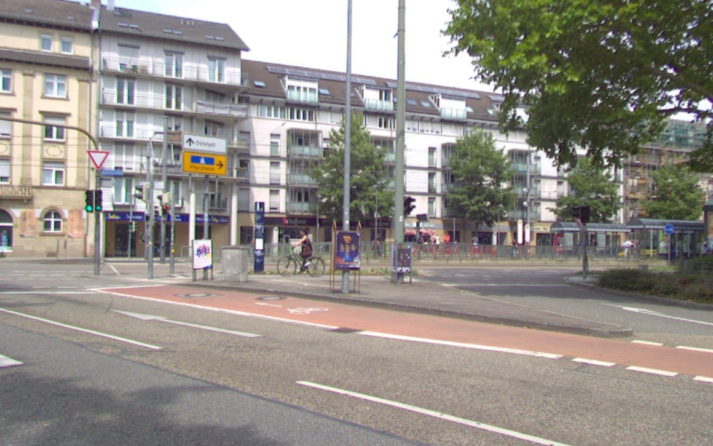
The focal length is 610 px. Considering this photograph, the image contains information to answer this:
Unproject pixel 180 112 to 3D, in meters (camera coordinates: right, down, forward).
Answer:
(-15.67, -9.55, 54.79)

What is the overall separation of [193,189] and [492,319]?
4754 cm

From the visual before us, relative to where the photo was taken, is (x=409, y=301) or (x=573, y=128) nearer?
(x=409, y=301)

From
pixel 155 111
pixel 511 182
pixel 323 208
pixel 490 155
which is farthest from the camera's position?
pixel 511 182

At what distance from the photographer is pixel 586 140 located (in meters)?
29.2

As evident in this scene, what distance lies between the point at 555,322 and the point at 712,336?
2443 mm

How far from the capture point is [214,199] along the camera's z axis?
62761mm

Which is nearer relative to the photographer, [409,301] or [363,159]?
[409,301]

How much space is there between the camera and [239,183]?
2244 inches

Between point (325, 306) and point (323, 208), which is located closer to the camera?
point (325, 306)

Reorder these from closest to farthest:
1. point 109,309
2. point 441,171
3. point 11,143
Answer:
point 109,309 → point 11,143 → point 441,171

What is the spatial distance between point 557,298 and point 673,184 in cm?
6890

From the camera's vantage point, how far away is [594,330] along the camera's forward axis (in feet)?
32.4

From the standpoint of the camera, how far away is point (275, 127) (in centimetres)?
6207

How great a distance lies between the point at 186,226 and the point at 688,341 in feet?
175

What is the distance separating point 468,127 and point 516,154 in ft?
23.8

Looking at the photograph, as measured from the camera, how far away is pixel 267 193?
61.5 meters

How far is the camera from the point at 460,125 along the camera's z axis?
233ft

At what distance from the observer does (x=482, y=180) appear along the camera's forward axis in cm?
6323

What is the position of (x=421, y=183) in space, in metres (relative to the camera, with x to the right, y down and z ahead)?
(7.37, -4.29, 68.63)

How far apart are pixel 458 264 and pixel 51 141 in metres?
34.5

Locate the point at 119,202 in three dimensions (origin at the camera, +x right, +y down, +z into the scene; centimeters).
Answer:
(-2007, -170, 5222)

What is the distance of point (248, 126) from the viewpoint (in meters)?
61.0
